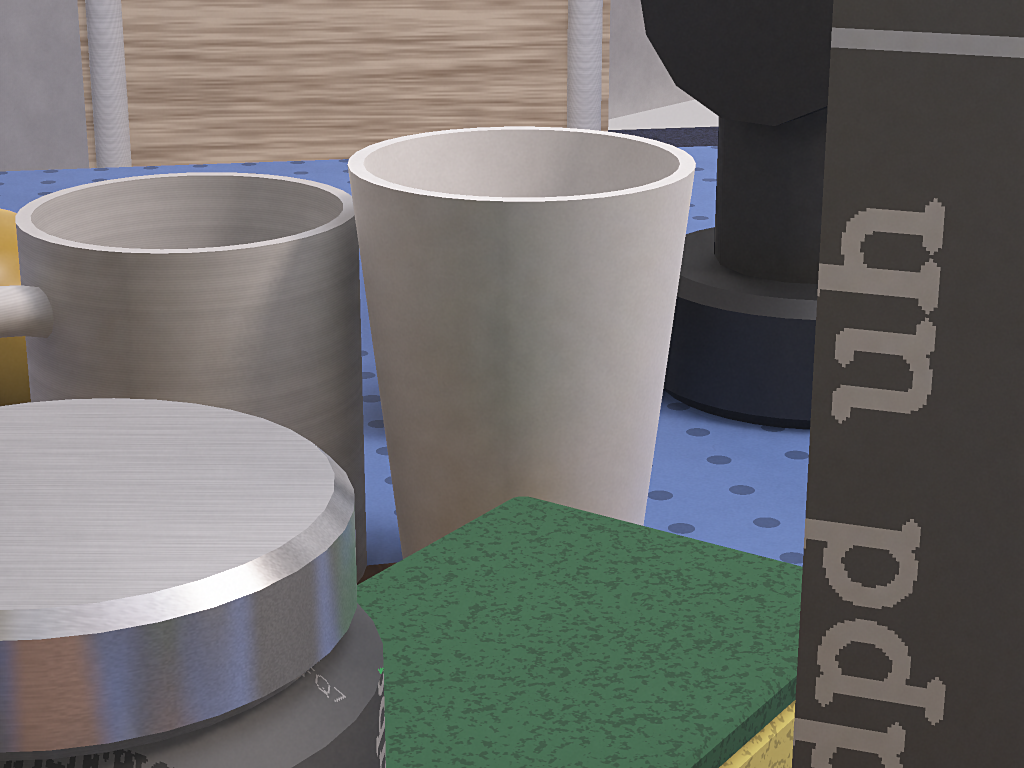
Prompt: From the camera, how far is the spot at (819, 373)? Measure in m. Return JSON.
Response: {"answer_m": 0.191}

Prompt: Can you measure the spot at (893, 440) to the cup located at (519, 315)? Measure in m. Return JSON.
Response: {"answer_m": 0.164}

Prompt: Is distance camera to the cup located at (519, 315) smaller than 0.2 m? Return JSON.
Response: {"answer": false}

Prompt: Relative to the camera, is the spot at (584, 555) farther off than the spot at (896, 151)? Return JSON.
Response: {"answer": true}

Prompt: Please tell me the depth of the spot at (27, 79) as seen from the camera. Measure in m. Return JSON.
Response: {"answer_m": 3.636}

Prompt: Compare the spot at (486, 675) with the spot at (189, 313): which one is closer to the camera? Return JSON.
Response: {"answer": "spot at (486, 675)"}

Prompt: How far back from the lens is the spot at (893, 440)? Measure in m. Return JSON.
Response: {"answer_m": 0.191}

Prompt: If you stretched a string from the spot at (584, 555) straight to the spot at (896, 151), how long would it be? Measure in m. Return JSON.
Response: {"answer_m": 0.153}

